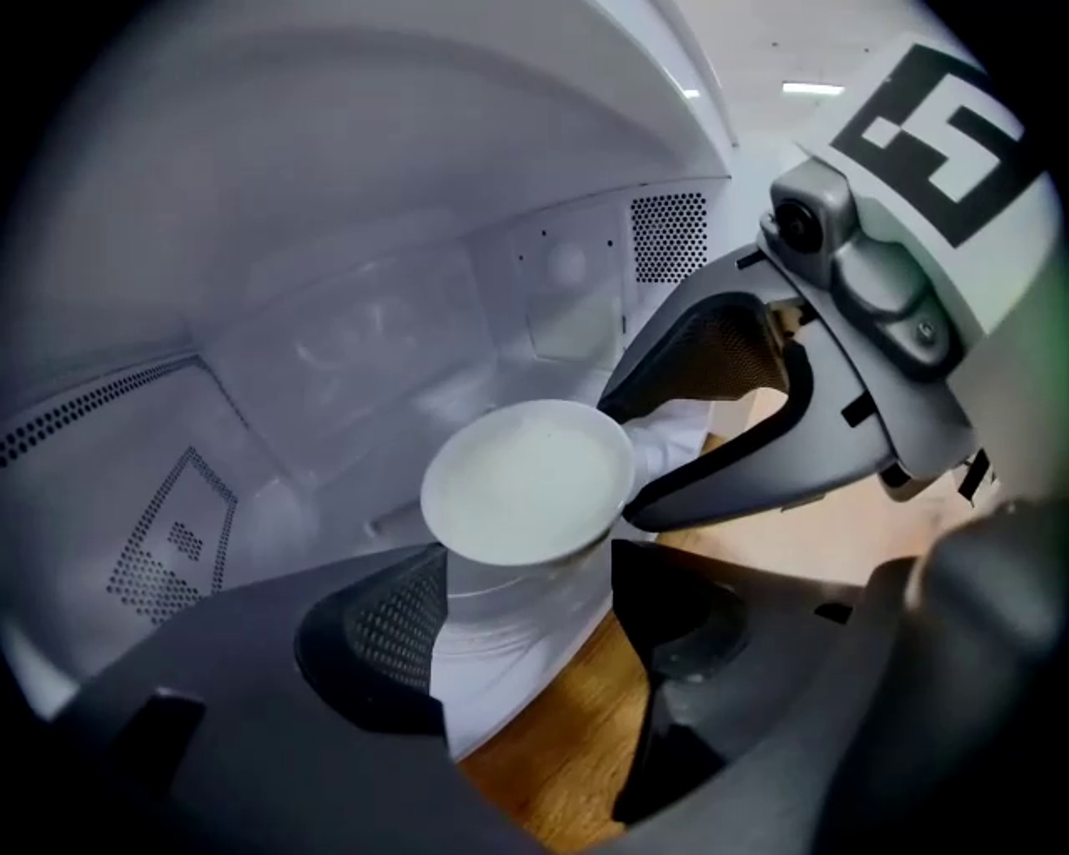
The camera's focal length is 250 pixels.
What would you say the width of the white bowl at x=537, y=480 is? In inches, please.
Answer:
3.6 in.
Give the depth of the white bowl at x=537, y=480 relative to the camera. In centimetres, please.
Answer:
10.6 cm.
